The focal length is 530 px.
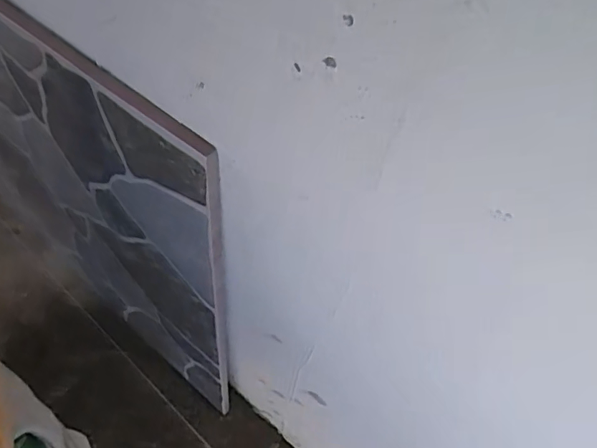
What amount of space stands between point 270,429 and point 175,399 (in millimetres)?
99

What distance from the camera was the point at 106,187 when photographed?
323 mm

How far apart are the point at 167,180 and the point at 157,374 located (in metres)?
0.36

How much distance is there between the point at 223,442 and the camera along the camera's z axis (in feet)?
1.71

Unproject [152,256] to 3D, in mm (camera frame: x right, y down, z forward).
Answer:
(-101, 23, 352)

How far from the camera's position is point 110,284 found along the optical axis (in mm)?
505

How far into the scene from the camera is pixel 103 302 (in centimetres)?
59.3

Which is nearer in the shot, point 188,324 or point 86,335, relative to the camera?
point 188,324

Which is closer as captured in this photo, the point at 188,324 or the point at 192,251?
the point at 192,251

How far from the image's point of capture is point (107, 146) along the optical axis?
27.4 centimetres

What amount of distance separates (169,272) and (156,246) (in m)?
0.02

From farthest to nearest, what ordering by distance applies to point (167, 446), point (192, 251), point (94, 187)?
point (167, 446)
point (94, 187)
point (192, 251)

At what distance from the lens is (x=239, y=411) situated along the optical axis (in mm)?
547

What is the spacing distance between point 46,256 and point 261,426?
0.33 m

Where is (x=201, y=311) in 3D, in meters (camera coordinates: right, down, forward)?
(-0.067, 0.059, 0.354)

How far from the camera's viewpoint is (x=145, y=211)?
30.2cm

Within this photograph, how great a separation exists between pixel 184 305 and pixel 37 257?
13.80 inches

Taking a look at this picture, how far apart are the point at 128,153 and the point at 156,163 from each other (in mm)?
26

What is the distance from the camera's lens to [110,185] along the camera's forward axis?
1.024 ft

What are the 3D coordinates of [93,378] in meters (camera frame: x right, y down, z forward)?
(-0.212, 0.160, 0.529)

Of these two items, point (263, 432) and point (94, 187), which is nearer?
point (94, 187)

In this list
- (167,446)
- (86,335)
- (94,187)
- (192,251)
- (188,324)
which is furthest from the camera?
(86,335)

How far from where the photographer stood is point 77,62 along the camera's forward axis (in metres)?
0.24
